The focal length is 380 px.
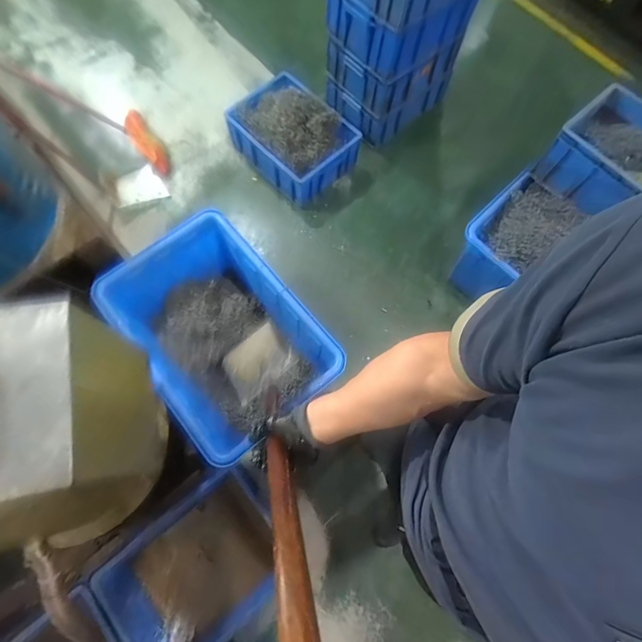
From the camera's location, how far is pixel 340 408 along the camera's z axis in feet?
1.714

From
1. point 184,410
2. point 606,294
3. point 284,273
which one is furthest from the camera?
point 284,273

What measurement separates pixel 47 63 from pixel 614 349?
7.751ft

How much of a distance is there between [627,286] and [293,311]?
96.2 cm

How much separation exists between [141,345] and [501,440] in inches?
39.00

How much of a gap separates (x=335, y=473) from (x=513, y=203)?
1062 mm

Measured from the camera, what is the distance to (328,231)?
1578mm

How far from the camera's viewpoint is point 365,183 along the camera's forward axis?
1589 millimetres

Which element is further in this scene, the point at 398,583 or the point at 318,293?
the point at 318,293

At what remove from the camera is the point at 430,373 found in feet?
1.373

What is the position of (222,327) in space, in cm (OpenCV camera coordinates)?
(-34.8, 2.3, 133.6)

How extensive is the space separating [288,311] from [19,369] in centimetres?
67.6

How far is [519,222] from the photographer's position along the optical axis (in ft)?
3.948

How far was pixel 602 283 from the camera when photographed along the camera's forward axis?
7.84 inches

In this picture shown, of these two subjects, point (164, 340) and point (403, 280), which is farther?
point (403, 280)

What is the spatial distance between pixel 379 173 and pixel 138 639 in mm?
1759

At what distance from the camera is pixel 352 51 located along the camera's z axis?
1318 millimetres

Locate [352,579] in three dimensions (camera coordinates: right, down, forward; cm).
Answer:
(9.8, 80.4, 117.1)

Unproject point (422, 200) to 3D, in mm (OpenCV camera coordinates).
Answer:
(447, -527, 1655)

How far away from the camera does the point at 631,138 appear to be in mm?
1078

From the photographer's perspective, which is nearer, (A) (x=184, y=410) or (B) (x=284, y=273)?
(A) (x=184, y=410)

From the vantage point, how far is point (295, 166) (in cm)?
146.7

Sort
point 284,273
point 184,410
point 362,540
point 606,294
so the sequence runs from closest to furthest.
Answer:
1. point 606,294
2. point 184,410
3. point 362,540
4. point 284,273
